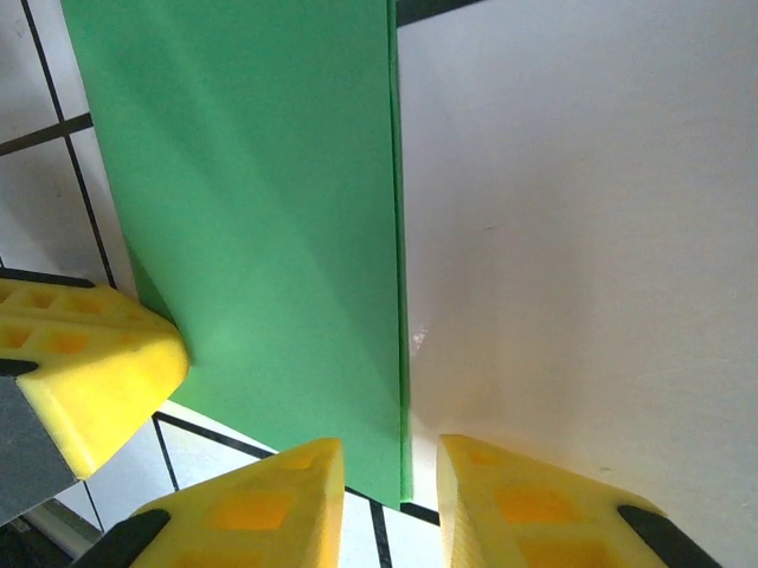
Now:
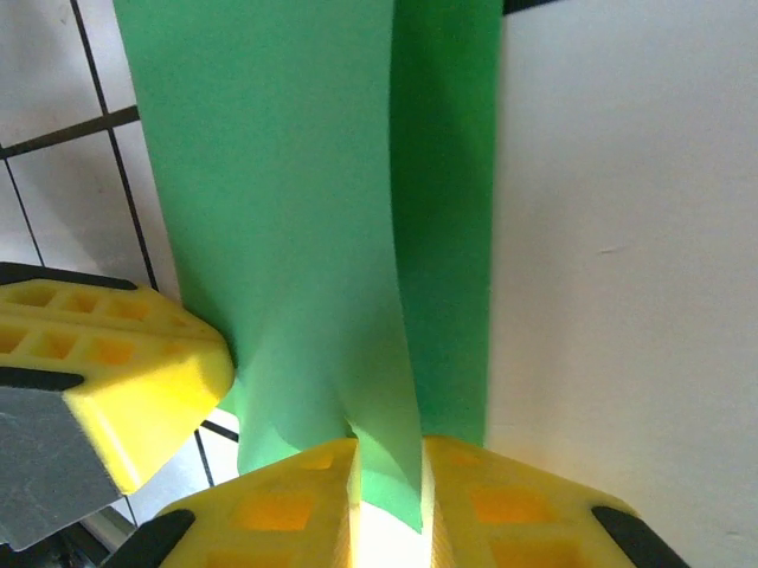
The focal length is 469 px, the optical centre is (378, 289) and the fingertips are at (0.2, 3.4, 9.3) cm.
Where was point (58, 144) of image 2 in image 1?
[17, 151]
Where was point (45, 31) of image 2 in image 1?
[3, 44]
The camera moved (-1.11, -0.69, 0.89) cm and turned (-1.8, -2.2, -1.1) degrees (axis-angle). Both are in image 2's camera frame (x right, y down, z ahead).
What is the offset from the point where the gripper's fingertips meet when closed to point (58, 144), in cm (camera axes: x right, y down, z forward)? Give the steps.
In image 1: (17, 151)
Lens distortion: small
Without the rotation = (17, 151) rotated by (1.8, 2.2, 1.1) degrees = (44, 132)
Shift in x = 44 - 58 = -14 px
Pixels from centre = 44 - 378 = -334 px
Depth = (focal length · move right - pixels from centre · move ahead) / shift = (469 · (-1.11) - (-334) · 0.89) / (-14) = (-520.59 - (-297.26)) / (-14) = -223.33 / (-14) = 16.0 cm
Right of the camera ≈ -11.1 cm
Down from the camera ≈ -5.0 cm
From the fingertips = (right, down, depth) - fingertips = (-11.1, -5.0, 16.0) - (0.2, 3.4, 9.3) = (-11.3, -8.4, 6.7) cm
Between the fingers? no
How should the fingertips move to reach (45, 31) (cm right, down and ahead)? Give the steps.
In image 1: (3, 44)
Lens distortion: small
Without the rotation = (3, 44) rotated by (1.8, 2.2, 1.1) degrees = (30, 26)
Shift in x = 30 - 45 = -15 px
Pixels from centre = 30 - 378 = -348 px
Depth = (focal length · move right - pixels from centre · move ahead) / shift = (469 · (-1.11) - (-348) · 0.89) / (-15) = (-520.59 - (-309.72)) / (-15) = -210.87 / (-15) = 14.1 cm
Right of the camera = (x - centre x) · depth / focal length = (45 - 378) · 14.1 / 469 = -10.0 cm
Down from the camera = (y - centre y) · depth / focal length = (31 - 289) · 14.1 / 469 = -7.8 cm
From the fingertips = (right, down, depth) - fingertips = (-10.0, -7.8, 14.1) - (0.2, 3.4, 9.3) = (-10.2, -11.2, 4.8) cm
Between the fingers? no
